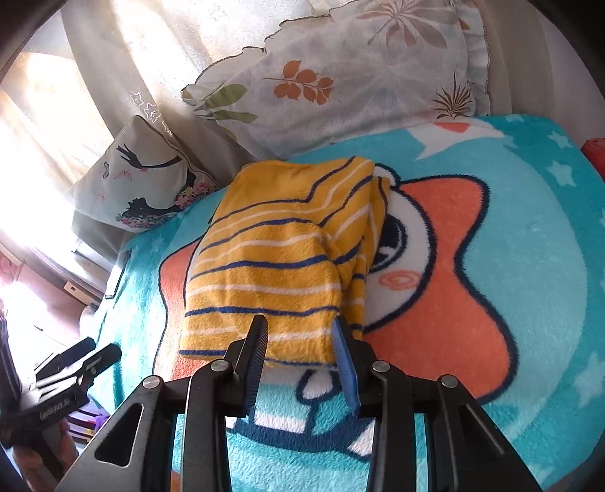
(1) How far off is the spot at [355, 309] from the spot at [212, 175] in m?
Solution: approximately 0.455 meters
(2) Distance from the spot at [170, 342] to the spot at [378, 188] in m?
Solution: approximately 0.334 meters
(3) depth from camera for the spot at [355, 309]
Give it in m.
Solution: approximately 0.157 meters
(4) If I'm looking through this camera, how far away is the spot at [170, 342] in m?
Solution: approximately 0.281 meters
